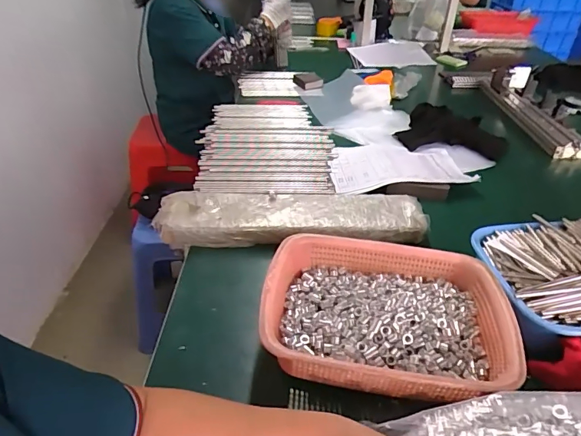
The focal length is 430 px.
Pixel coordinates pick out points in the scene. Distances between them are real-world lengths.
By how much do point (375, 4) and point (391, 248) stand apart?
53.86 inches

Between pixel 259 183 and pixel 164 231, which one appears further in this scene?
pixel 259 183

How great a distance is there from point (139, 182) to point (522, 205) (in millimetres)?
1188

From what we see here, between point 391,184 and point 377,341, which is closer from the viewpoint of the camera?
point 377,341

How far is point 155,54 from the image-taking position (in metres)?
1.27

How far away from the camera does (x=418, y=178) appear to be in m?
0.83

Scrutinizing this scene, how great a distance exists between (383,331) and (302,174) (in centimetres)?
37.1

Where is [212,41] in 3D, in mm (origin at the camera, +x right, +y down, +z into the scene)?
(-218, -497, 1208)

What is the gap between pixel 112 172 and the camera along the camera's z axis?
1856 millimetres

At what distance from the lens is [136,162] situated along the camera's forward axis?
1.47 m

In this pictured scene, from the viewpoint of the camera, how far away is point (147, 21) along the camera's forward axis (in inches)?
48.16

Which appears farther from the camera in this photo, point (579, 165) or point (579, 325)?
point (579, 165)

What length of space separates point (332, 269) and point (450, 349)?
0.19 metres

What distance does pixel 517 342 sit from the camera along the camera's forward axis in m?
0.47

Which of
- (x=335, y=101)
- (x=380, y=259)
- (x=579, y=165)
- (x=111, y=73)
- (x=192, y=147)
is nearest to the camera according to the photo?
(x=380, y=259)

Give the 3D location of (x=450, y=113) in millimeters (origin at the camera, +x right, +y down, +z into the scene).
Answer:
(395, -258, 1061)

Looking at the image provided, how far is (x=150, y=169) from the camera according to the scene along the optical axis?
1.48 m

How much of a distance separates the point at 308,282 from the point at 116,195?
1.53 metres

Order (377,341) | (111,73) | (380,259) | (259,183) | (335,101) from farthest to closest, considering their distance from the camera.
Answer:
1. (111,73)
2. (335,101)
3. (259,183)
4. (380,259)
5. (377,341)

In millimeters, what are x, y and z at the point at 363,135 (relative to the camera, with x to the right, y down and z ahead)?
(175, -198, 1026)

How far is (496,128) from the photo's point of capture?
1244mm

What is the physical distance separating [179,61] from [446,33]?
1.04m

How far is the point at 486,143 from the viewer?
1.01 meters
